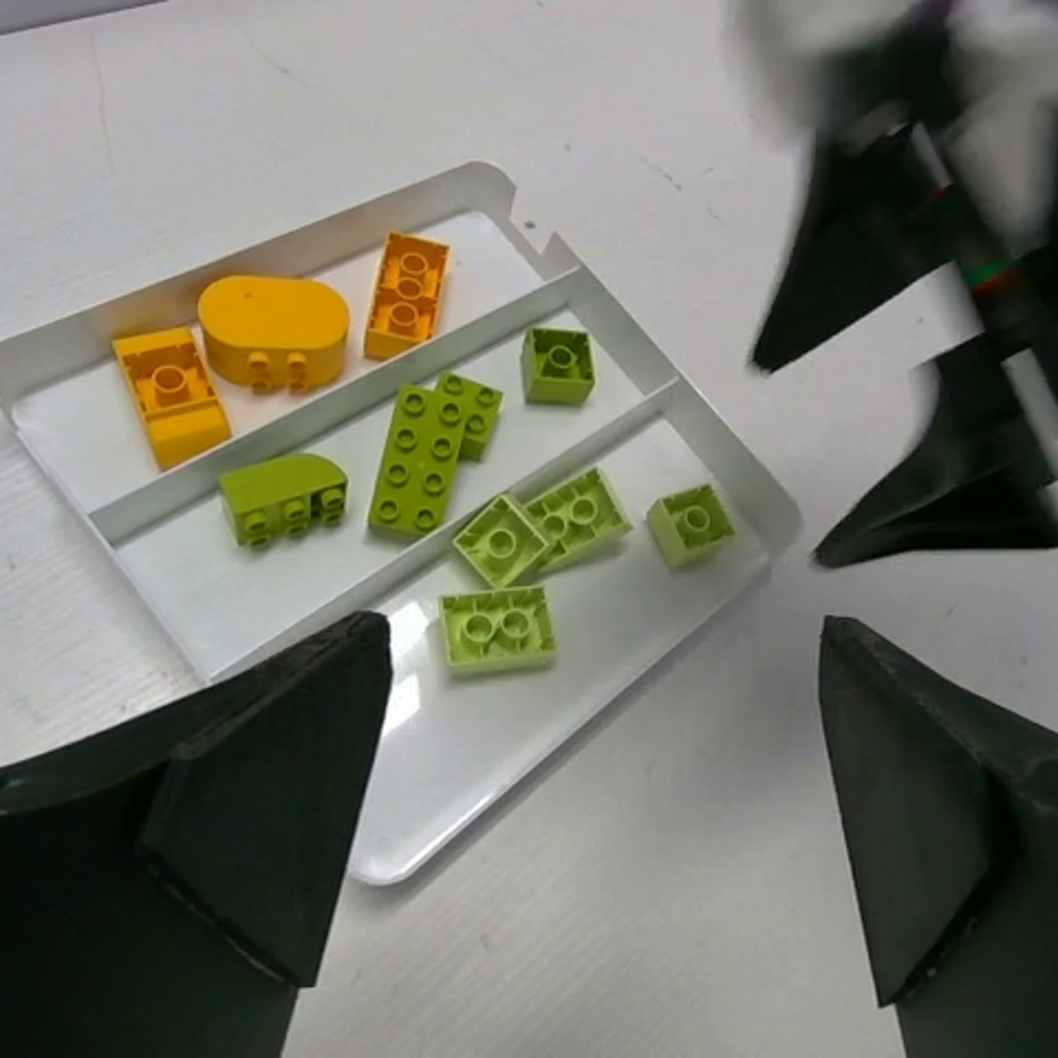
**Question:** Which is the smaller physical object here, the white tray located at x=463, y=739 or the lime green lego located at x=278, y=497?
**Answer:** the lime green lego

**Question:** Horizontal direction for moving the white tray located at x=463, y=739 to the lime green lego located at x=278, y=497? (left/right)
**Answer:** left

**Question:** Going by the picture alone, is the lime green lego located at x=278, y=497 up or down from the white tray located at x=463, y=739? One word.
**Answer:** up

